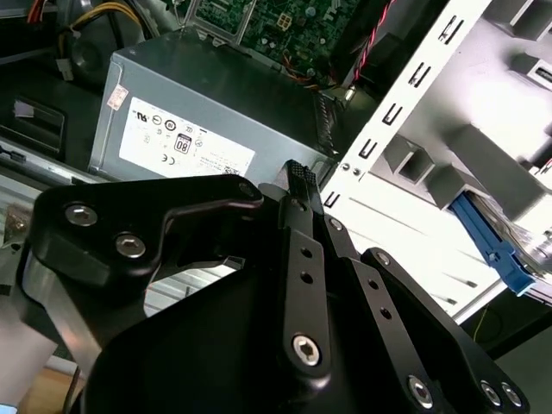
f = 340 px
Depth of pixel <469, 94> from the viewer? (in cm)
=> ~32.8cm
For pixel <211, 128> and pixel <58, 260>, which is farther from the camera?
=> pixel <211, 128>
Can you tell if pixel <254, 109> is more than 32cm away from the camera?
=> nope
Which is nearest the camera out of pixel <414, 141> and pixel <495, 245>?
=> pixel <495, 245>
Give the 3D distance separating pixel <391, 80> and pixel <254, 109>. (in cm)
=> ~8.2cm
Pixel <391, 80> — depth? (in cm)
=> ~17.4cm
